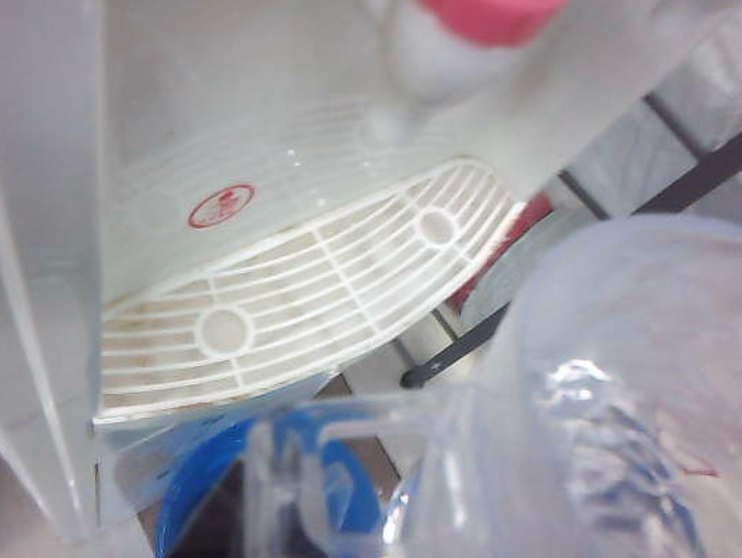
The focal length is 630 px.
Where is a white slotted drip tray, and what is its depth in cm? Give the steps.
Location: (303, 302)
Edges: (276, 234), (332, 368)
Span in pixels = √((332 - 276)² + (368 - 234)²) = 145 px
Physical span ≈ 6.5 cm
Distance from the camera = focal length · physical span / span in pixels = 630 · 6.5 / 145 = 28.2 cm
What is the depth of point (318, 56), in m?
0.18
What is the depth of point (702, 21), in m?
0.18
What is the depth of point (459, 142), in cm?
31.6
